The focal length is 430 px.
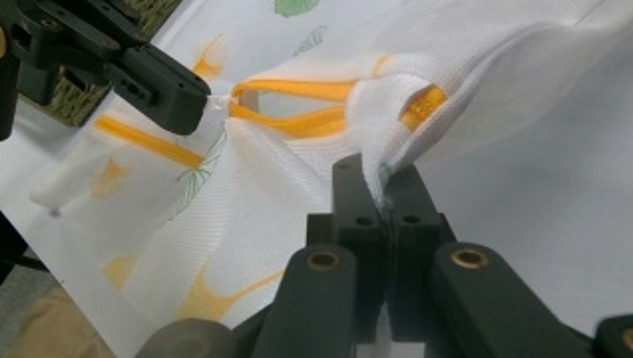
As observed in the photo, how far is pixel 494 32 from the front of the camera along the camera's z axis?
0.14m

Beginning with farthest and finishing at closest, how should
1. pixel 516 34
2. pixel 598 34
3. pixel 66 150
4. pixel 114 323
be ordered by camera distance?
pixel 66 150 > pixel 114 323 > pixel 598 34 > pixel 516 34

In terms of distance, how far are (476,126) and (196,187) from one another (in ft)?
0.61

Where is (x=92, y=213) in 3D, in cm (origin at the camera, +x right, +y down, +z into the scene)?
(-16.7, 2.6, 32.8)

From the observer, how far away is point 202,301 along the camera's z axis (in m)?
0.23

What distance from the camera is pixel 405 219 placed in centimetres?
8.2

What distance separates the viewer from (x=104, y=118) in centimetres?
38.6

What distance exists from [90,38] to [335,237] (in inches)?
6.44

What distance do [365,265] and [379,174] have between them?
27mm

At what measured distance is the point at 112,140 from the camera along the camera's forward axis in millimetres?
363

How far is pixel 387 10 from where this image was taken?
0.27 metres

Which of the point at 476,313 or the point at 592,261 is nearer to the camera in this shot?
the point at 476,313

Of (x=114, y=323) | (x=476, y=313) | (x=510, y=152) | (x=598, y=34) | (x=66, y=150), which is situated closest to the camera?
(x=476, y=313)

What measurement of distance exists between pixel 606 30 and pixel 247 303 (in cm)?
18.6

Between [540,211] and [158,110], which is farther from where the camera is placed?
[158,110]

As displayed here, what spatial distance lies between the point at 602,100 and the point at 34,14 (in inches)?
9.32

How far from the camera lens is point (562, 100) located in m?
0.18

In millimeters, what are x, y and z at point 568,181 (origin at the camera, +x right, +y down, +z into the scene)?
(97, 1, 163)

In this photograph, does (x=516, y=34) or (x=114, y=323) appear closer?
(x=516, y=34)

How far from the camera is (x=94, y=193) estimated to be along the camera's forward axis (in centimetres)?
34.1

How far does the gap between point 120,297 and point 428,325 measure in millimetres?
241

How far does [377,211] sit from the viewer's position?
0.285ft

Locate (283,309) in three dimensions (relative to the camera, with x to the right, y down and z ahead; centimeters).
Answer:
(-0.5, 1.8, 6.1)
